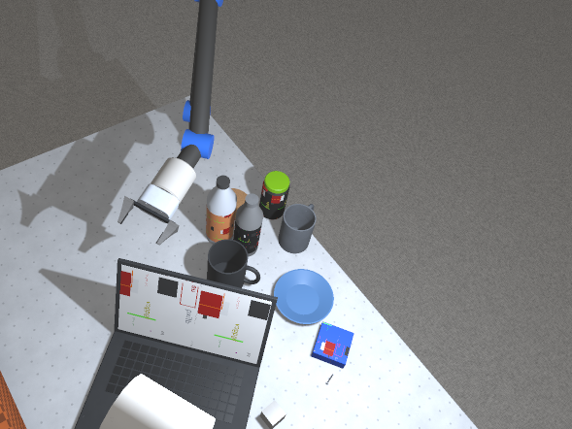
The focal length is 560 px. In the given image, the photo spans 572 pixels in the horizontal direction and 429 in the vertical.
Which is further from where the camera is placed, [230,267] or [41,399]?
[230,267]

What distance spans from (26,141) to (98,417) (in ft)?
5.700

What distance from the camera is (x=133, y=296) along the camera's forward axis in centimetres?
113.5

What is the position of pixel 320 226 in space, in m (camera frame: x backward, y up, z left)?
(-2.411, -0.052, -0.150)

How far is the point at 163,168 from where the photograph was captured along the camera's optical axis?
114.3 cm

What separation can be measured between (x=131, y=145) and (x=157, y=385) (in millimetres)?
1007

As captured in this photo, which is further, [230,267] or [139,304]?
[230,267]

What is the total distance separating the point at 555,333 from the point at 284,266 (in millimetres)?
1458

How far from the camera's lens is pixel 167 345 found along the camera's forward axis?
1197 mm

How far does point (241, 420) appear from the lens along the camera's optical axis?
1131 millimetres

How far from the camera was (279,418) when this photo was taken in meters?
1.120

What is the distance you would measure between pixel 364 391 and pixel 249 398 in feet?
0.823

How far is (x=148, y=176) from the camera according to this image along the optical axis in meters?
1.457

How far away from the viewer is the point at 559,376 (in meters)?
2.170

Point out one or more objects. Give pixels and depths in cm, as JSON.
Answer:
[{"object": "box", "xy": [332, 345], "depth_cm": 123.3}, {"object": "plate", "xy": [304, 296], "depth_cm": 131.6}, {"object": "bottle", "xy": [249, 223], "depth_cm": 124.3}, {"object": "cube", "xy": [272, 414], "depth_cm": 112.3}]

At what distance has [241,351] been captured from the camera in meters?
1.178

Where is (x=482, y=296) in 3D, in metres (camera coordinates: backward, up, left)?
(-2.323, -0.336, -0.804)
